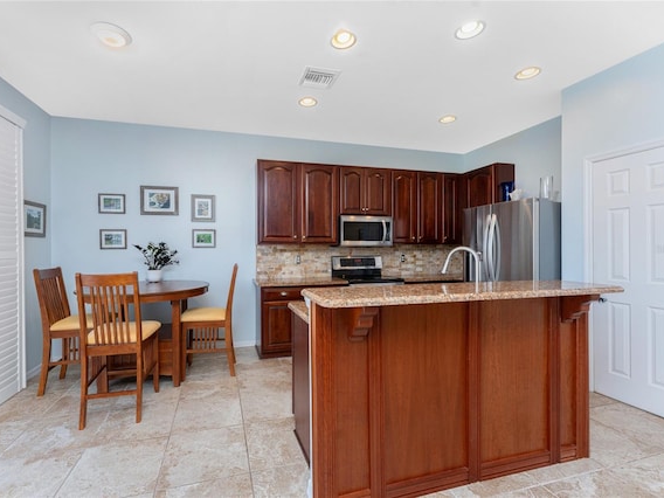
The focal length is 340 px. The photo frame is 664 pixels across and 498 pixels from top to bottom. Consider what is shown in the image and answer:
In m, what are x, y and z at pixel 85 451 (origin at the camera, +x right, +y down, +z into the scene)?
(-1.46, 1.20, 2.01)

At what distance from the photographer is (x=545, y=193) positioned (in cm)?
328

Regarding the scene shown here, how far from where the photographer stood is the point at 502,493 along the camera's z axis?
171 centimetres

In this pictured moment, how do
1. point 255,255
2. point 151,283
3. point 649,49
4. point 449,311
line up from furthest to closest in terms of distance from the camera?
1. point 255,255
2. point 151,283
3. point 649,49
4. point 449,311

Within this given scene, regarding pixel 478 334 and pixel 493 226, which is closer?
pixel 478 334

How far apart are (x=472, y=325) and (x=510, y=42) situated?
75.1 inches

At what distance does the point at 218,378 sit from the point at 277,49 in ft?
9.17

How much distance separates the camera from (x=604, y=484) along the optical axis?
177cm

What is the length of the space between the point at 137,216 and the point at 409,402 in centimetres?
354

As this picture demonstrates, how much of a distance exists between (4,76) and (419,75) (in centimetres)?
332

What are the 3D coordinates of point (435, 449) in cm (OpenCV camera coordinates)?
(52, 101, 174)

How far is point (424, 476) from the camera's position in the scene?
5.64ft

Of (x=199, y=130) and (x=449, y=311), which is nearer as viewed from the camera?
(x=449, y=311)

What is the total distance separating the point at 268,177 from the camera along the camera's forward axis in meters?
3.92

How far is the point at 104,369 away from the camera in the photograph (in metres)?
2.67

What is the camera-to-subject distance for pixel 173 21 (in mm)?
2070

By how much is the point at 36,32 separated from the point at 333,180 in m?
2.82

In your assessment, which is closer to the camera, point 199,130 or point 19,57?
point 19,57

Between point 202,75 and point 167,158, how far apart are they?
1.53 meters

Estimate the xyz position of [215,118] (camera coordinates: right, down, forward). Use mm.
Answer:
(-1251, -1397, 3657)

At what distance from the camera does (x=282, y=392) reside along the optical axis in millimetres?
2885

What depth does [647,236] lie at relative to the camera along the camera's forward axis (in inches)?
100

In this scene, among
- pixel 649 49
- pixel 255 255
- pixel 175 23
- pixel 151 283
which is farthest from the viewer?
pixel 255 255
